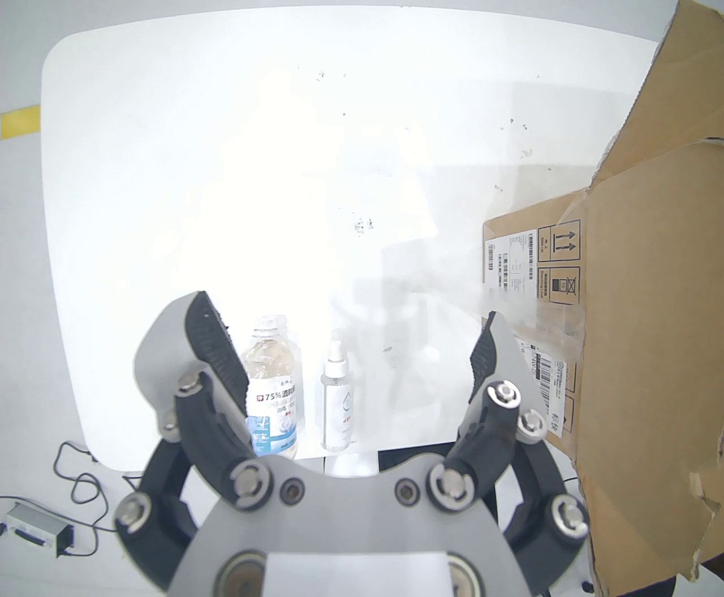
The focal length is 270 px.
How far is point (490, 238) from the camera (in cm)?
33.9
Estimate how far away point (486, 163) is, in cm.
35.1
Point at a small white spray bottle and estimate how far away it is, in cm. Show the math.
Location: (335, 380)
Opposite edges: (337, 340), (337, 451)
Size in pixels = 451 − 340 = 111 px
Actual size ≈ 14.1 cm
Distance = focal length × actual size ÷ size in pixels = 270 × 14.1 ÷ 111 = 34.3 cm
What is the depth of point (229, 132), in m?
0.32
